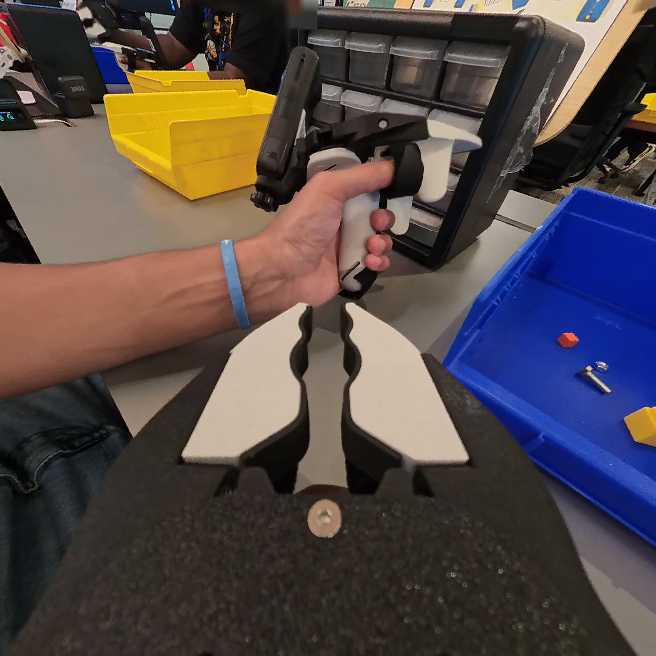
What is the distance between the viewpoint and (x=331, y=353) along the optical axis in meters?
0.247

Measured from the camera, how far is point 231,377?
0.084 metres

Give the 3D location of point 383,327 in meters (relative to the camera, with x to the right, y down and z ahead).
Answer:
(0.022, 0.000, 0.108)

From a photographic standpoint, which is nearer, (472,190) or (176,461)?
(176,461)

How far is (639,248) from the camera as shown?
0.290 meters

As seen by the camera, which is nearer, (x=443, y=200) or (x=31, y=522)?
(x=31, y=522)

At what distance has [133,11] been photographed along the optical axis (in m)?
2.379

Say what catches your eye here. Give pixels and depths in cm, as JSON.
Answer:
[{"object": "bolt", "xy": [596, 380], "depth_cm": 23.5}, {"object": "blue wristband", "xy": [234, 284], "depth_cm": 18.0}, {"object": "blue bin", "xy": [525, 319], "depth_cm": 29.6}, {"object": "black cabinet", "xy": [504, 149], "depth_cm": 27.3}, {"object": "red cube", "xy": [568, 339], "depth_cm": 26.4}, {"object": "table", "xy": [71, 184], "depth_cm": 44.0}]

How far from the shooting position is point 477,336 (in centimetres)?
21.0

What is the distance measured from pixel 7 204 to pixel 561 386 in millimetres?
1461

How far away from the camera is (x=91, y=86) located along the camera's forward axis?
0.902 meters

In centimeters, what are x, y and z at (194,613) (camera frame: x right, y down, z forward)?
(-1.9, 4.1, 3.9)

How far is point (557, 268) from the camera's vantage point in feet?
1.125

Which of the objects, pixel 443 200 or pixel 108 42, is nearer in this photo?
pixel 443 200

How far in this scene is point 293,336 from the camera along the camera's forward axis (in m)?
0.102

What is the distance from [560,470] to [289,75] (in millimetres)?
340

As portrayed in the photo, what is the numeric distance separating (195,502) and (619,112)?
2.120 m

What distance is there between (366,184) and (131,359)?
21.1 centimetres
